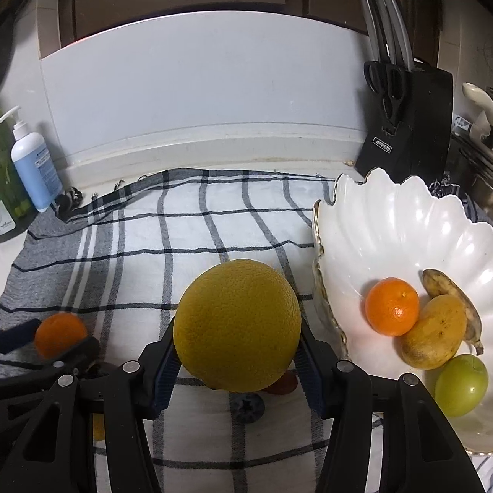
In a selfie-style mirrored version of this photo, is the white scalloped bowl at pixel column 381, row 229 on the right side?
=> no
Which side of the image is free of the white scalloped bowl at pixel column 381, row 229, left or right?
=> left
